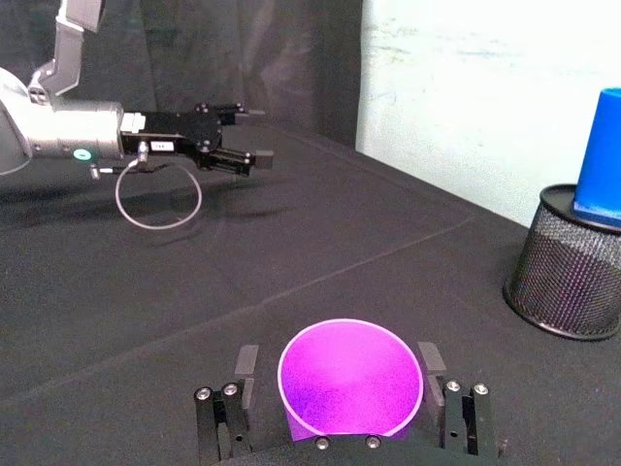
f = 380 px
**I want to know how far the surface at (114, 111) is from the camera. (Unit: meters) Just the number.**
0.366

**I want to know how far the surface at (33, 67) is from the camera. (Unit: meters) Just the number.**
0.643

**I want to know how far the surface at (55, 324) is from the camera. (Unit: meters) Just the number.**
0.302

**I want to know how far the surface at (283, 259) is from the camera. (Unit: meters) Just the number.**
0.390

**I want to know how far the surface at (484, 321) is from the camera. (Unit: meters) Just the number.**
0.316

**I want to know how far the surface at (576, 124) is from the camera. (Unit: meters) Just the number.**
0.618

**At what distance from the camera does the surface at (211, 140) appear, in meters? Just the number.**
0.386

